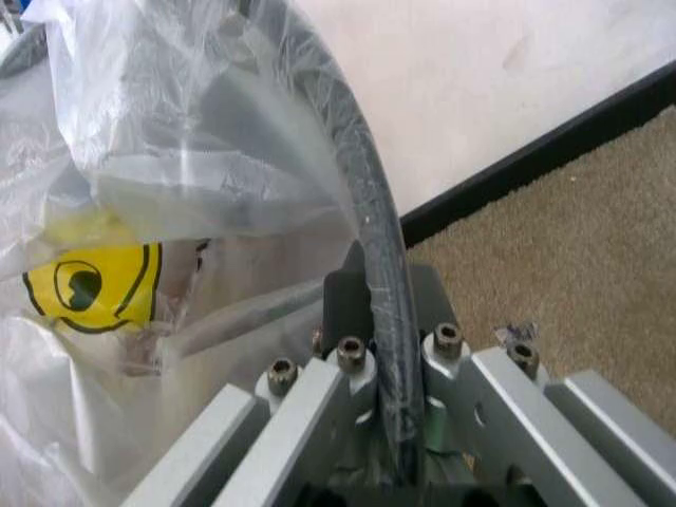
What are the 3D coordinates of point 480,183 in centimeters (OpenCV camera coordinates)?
(19.7, -7.6, 46.1)

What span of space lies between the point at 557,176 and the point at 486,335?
0.620ft

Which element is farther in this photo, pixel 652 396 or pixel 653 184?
pixel 653 184

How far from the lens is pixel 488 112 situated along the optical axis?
0.406m

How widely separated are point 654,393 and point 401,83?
0.336 meters

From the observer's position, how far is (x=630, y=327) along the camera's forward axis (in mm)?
350

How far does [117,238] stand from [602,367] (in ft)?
1.418

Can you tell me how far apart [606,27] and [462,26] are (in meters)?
0.162

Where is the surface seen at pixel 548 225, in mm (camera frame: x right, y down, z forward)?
(272, -31, 430)

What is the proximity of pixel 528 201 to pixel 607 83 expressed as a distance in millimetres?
129

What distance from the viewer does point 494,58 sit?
0.368 m

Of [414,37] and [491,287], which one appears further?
[491,287]

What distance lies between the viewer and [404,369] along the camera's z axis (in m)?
0.088

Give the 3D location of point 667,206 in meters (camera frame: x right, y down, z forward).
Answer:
(0.370, -0.043, 0.375)

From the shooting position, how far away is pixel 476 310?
43.5 centimetres

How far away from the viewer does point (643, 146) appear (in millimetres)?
411

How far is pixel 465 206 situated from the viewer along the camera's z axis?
48.1 cm

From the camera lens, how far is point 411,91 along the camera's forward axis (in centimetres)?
38.2

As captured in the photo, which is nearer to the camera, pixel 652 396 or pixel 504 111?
pixel 652 396

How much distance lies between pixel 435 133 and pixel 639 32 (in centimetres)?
22.5

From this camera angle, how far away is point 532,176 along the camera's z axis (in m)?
0.457
